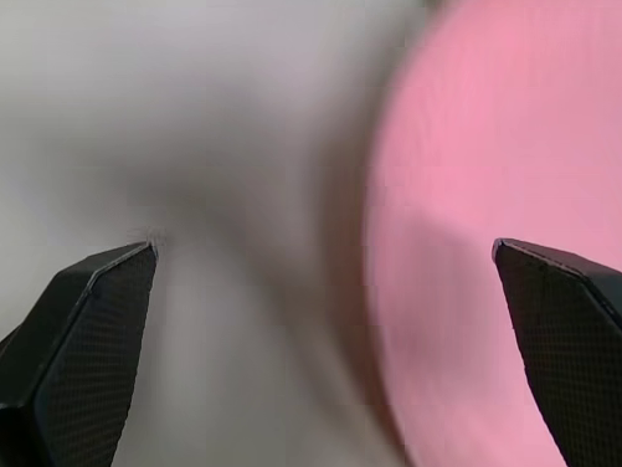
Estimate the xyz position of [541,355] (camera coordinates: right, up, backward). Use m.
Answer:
(0.040, -0.021, -0.087)

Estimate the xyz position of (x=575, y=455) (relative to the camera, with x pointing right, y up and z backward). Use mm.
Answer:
(40, -34, -78)

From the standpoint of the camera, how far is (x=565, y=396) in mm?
80

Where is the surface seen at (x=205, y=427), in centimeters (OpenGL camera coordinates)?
(-2.3, -4.3, -10.6)

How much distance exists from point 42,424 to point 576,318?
75 millimetres

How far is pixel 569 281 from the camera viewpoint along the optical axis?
3.10 inches

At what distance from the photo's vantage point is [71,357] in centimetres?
6.2

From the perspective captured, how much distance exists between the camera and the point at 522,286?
95 millimetres

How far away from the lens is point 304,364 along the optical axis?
12.1 cm

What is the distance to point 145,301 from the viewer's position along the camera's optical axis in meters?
0.09

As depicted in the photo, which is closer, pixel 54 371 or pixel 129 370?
pixel 54 371

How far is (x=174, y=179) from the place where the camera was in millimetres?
124

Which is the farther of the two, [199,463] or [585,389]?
[199,463]

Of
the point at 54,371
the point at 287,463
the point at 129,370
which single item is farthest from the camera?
the point at 287,463

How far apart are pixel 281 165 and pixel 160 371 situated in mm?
62

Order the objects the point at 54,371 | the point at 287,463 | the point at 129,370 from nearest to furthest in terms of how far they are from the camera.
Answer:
the point at 54,371
the point at 129,370
the point at 287,463

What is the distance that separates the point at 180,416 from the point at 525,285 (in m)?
0.07

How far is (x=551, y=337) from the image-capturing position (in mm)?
84

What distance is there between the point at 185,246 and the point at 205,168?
0.073 ft

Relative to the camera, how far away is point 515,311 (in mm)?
98

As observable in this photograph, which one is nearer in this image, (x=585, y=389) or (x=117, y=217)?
(x=585, y=389)

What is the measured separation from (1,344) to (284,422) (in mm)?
67

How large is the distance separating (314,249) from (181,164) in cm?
4.1
